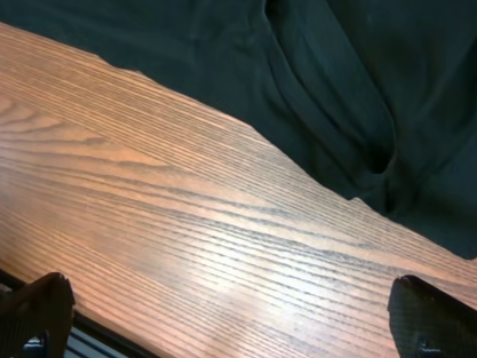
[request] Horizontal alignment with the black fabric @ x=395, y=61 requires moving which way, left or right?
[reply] Right.
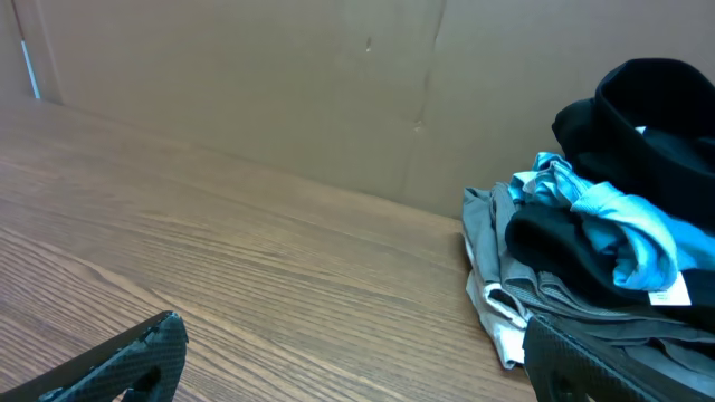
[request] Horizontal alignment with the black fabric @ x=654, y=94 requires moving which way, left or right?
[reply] Right.
